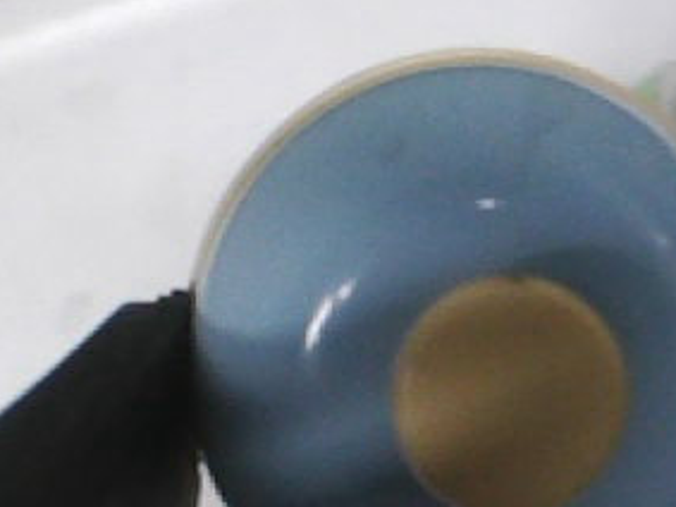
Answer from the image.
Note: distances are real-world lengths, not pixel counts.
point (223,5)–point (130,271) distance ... 7.2 cm.
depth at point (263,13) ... 30.7 cm.
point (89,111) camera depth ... 30.7 cm.
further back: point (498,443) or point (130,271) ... Point (130,271).
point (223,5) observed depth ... 30.8 cm.
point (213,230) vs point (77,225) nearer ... Point (213,230).
